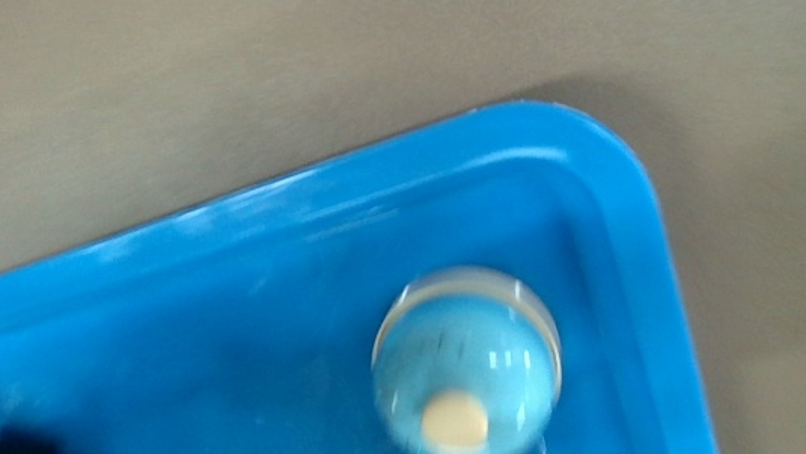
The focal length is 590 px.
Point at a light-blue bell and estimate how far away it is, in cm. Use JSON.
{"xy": [467, 341], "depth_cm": 17.5}
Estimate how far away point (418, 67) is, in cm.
18.2
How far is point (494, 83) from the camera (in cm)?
18.1
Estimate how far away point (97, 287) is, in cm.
18.7
